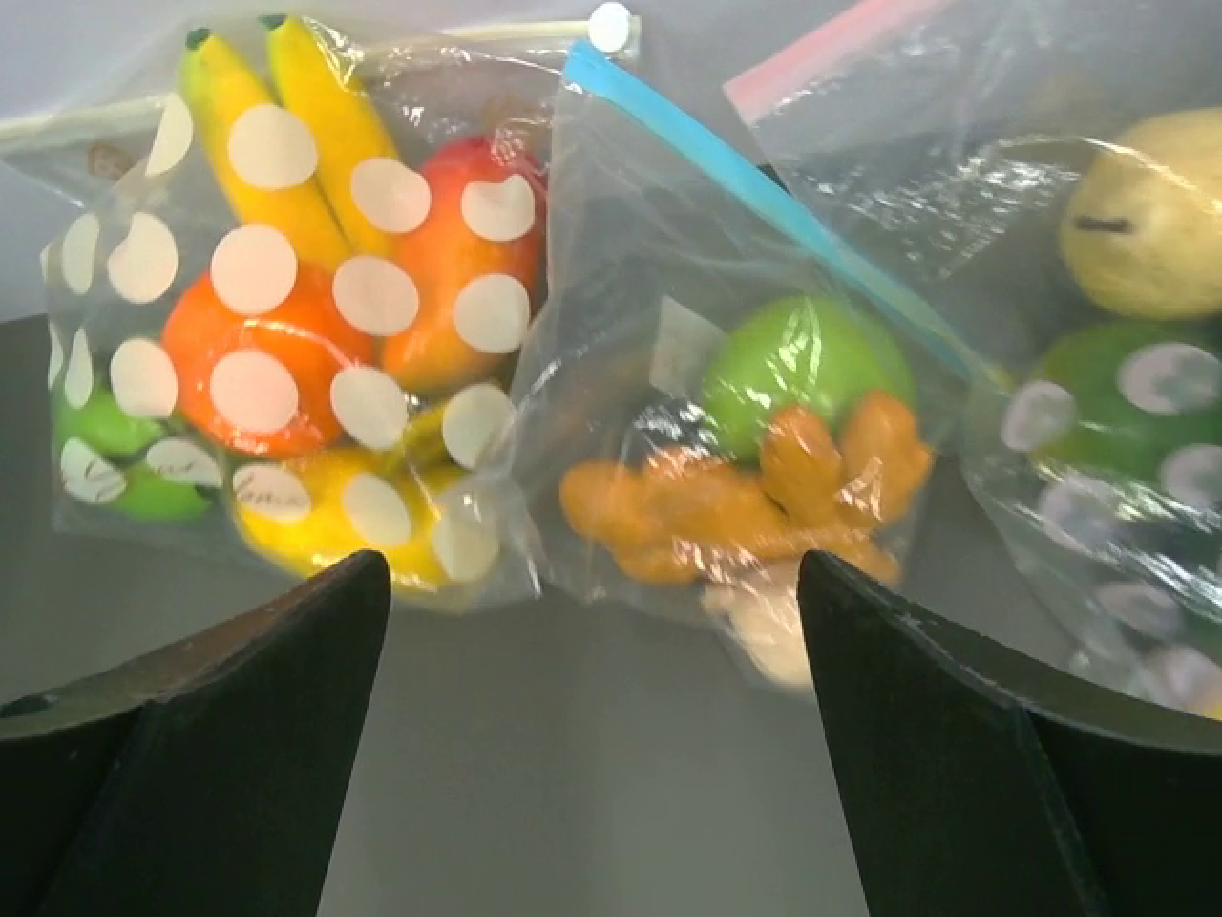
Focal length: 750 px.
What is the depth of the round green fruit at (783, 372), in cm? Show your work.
True size ≈ 6.6 cm
Endpoints: (703, 400), (889, 336)
Apparent size = √((889 − 703)² + (400 − 336)²) = 197 px
Distance from the camera = focal length × true size ÷ apparent size = 750 × 6.6 ÷ 197 = 25.1 cm
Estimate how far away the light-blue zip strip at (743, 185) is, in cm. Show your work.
True size ≈ 17.1 cm
Endpoints: (570, 54), (983, 365)
Apparent size = √((983 − 570)² + (365 − 54)²) = 517 px
Distance from the camera = focal length × true size ÷ apparent size = 750 × 17.1 ÷ 517 = 24.8 cm
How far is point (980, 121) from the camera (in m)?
0.23
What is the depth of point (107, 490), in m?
0.29
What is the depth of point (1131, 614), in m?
0.26
